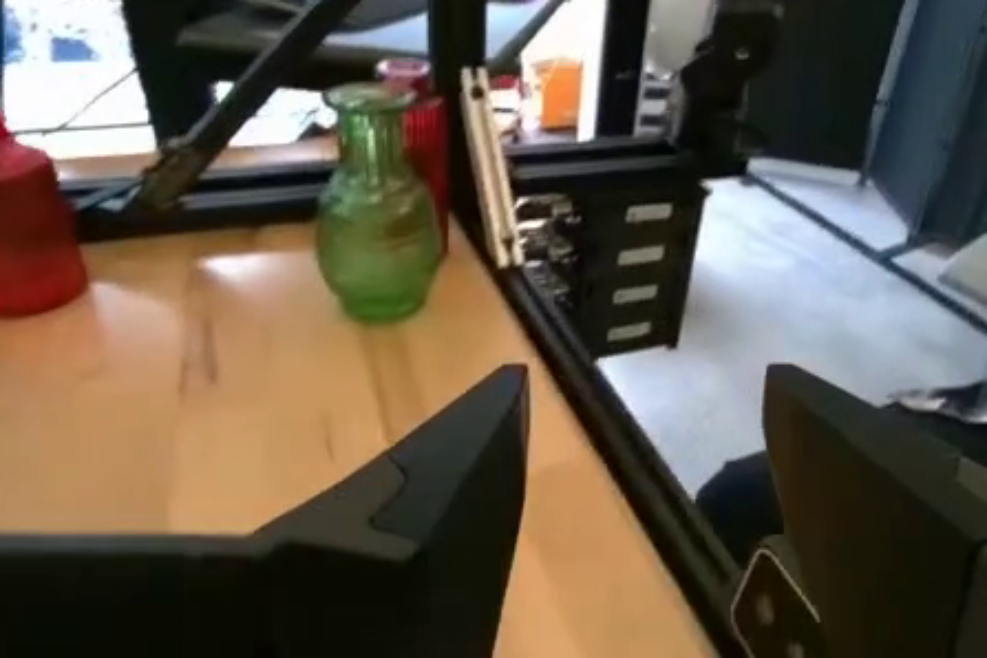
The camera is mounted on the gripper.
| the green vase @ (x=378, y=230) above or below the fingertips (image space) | above |
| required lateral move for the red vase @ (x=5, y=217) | left |
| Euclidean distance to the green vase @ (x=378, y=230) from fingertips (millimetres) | 320 |
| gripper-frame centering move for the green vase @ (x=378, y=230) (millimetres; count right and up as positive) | (-124, -62) |
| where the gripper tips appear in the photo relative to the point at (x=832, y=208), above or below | below |
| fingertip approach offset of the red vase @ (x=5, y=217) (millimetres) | 275 |
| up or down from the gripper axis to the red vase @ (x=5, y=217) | down |
